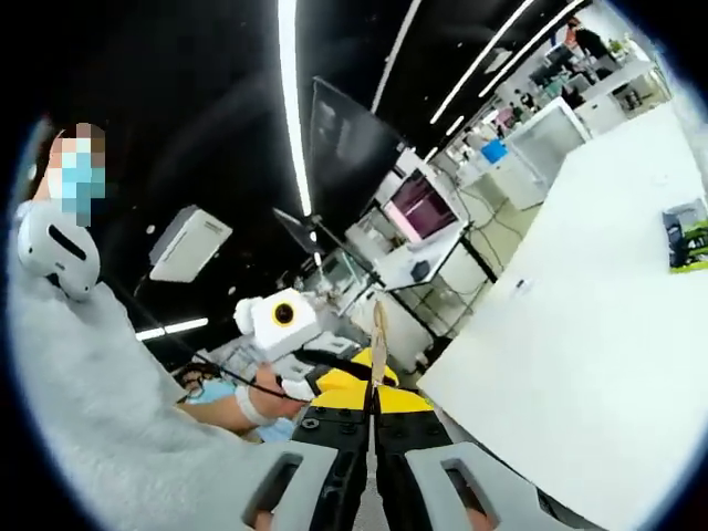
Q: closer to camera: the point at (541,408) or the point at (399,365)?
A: the point at (541,408)
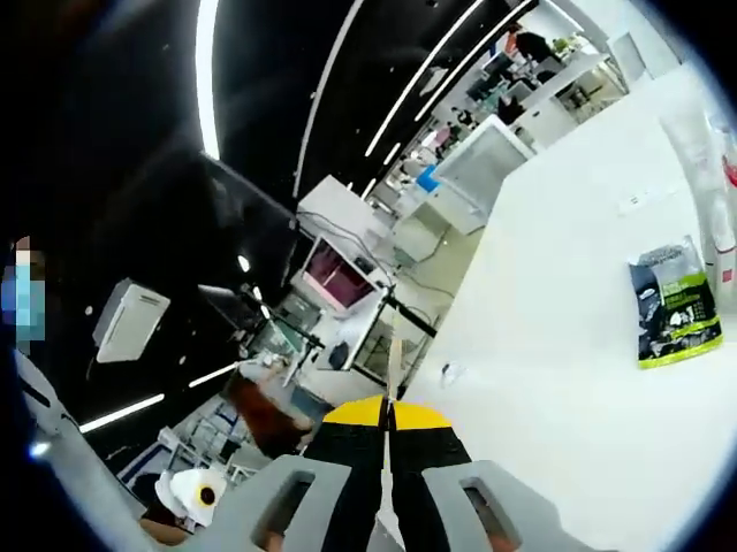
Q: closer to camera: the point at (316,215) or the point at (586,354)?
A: the point at (586,354)
